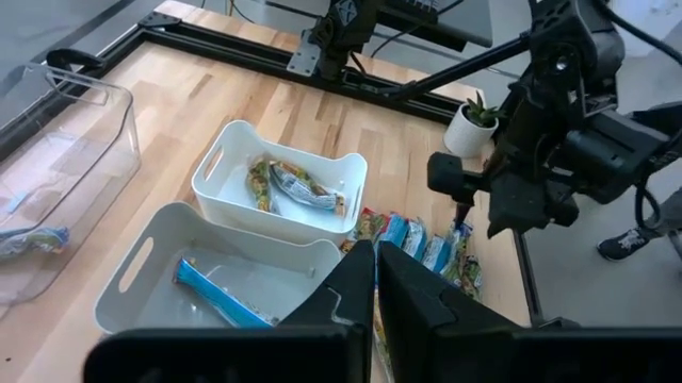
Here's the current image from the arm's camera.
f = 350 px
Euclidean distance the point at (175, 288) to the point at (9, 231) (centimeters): 17.4
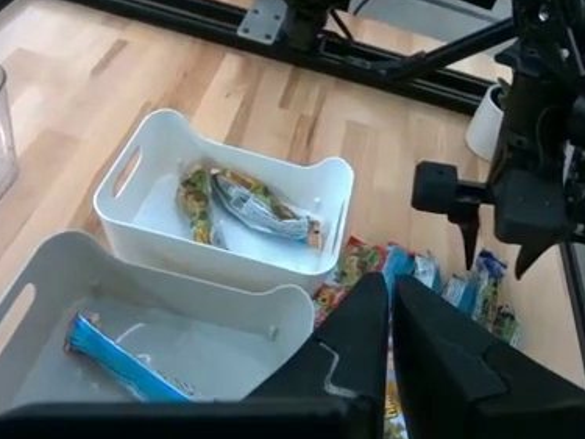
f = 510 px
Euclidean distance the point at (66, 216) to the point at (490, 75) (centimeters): 61.0
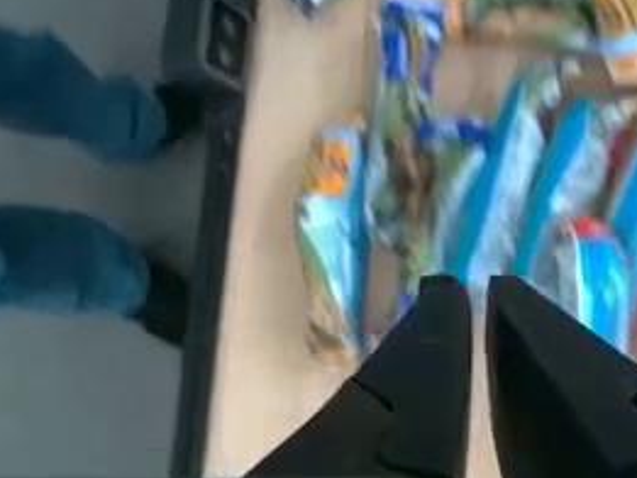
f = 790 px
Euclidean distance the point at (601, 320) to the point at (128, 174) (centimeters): 121.1
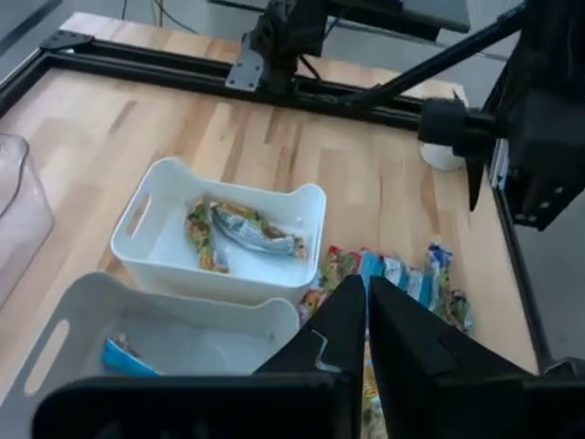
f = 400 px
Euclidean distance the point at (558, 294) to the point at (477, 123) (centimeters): 149.2
